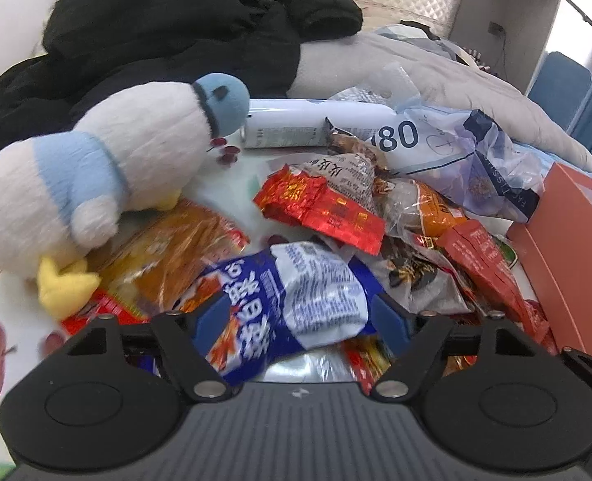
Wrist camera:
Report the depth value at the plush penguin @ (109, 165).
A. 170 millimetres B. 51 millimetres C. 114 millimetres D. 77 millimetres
A. 170 millimetres
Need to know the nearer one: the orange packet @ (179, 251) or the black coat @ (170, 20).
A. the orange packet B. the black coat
A. the orange packet
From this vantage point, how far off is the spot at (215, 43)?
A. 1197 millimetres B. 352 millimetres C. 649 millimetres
B. 352 millimetres
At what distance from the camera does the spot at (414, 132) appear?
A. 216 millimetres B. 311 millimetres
B. 311 millimetres
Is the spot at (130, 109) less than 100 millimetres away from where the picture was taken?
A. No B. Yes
A. No
